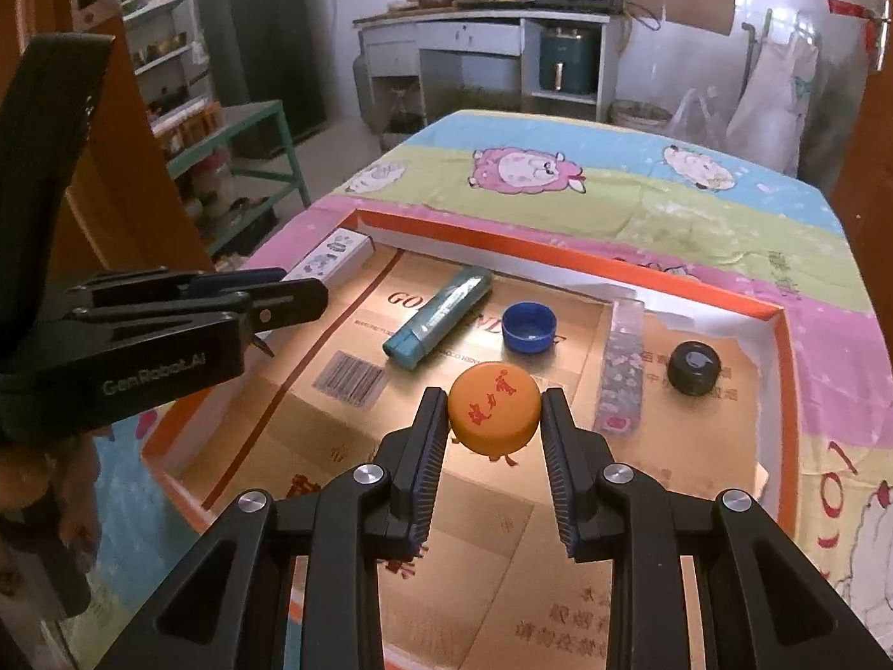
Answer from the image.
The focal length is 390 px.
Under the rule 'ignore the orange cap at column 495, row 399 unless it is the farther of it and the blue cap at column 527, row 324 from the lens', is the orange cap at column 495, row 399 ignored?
yes
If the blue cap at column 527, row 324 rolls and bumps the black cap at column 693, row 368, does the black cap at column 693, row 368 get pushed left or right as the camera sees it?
right
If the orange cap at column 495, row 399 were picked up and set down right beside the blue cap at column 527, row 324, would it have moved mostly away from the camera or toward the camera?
away from the camera
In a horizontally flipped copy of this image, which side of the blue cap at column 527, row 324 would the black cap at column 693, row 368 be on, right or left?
left
